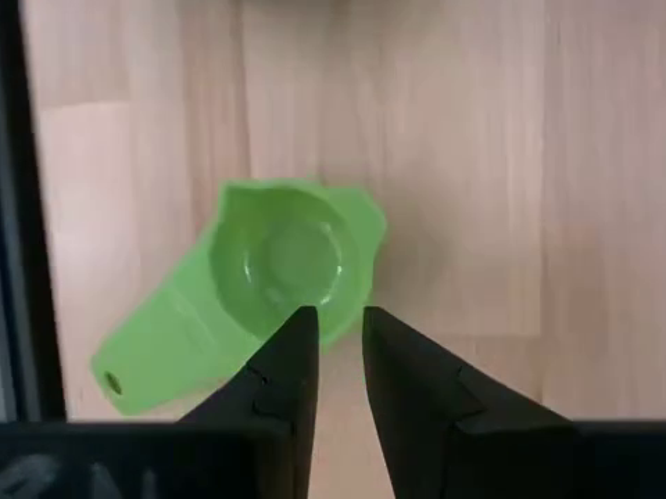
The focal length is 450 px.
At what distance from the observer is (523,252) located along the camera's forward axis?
0.464 ft

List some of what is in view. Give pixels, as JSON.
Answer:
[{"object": "green cup", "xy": [278, 270]}]

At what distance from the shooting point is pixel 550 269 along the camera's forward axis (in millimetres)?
141

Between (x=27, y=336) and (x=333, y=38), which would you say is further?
(x=27, y=336)

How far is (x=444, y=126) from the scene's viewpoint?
142 millimetres

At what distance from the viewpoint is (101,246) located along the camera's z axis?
0.17m

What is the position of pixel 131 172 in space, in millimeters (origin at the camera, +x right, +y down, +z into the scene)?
(-77, -29, 165)

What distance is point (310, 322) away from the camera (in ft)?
0.31

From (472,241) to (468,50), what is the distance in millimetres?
58

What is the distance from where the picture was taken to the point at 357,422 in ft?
0.52

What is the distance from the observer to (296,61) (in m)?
0.15

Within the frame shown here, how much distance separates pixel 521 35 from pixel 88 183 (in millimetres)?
160

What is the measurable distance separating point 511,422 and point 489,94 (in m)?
0.11

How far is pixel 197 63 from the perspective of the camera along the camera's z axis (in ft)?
0.51

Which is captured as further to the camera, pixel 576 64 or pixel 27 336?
pixel 27 336

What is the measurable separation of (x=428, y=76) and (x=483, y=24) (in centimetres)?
2.1

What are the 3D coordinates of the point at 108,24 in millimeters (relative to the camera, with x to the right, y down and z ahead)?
(-84, -84, 161)

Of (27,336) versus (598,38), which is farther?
(27,336)
